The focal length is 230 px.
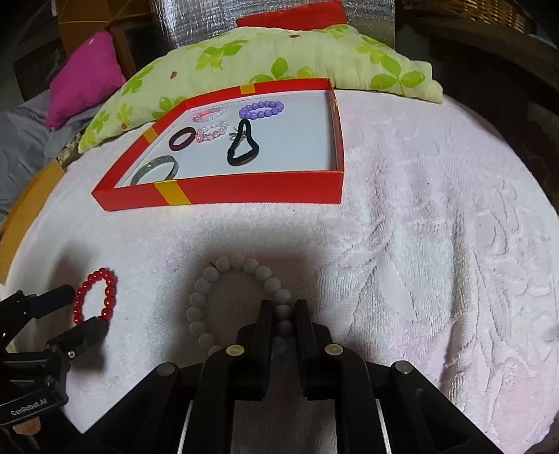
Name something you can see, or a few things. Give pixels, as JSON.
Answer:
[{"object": "white bracelet", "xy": [237, 301]}]

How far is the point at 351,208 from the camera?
16.3 cm

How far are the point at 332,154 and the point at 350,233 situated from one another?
0.307 feet

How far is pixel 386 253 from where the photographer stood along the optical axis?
0.135 metres

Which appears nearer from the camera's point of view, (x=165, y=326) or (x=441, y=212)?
(x=165, y=326)

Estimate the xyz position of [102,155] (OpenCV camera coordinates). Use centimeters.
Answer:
(-38.7, -16.9, 36.8)

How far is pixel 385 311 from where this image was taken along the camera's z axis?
111 millimetres

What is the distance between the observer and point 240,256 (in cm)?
14.6

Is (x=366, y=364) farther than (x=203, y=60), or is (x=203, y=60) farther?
(x=203, y=60)

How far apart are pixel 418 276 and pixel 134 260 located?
213 mm

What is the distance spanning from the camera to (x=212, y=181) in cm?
16.3

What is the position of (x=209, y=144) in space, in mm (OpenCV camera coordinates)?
(-83, -100, 250)

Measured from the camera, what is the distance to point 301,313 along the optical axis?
101 mm

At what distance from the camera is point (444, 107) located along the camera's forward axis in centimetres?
32.1

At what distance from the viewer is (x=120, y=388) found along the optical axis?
0.314 feet

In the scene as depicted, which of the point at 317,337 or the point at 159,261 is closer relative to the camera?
the point at 317,337

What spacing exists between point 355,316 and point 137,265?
16.5 cm

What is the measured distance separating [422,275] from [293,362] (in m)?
0.095
